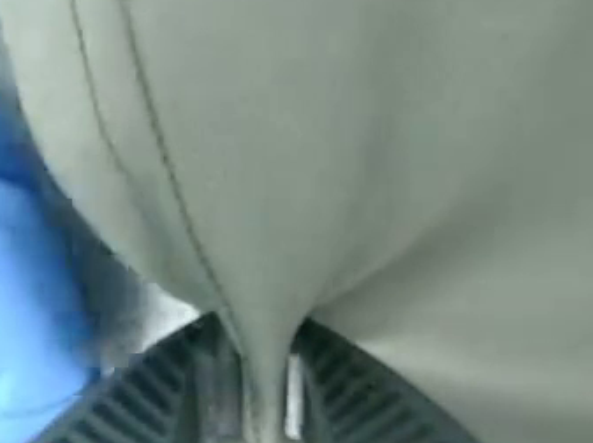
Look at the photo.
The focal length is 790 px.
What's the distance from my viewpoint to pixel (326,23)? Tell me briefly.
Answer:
The camera is 14.2 centimetres from pixel (326,23).
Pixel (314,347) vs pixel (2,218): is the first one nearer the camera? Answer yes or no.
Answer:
No.
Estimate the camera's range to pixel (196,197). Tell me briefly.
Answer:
14.9 centimetres.
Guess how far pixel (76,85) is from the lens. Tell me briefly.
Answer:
It's roughly 14.5 centimetres from the lens.
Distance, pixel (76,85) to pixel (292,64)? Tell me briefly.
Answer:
About 4.0 centimetres, straight-line.
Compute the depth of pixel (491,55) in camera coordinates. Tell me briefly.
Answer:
I'd say 14.4 centimetres.
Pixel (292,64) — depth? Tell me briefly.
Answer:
14.4 centimetres from the camera.
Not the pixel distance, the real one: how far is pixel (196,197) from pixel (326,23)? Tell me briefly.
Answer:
Approximately 4.0 centimetres.
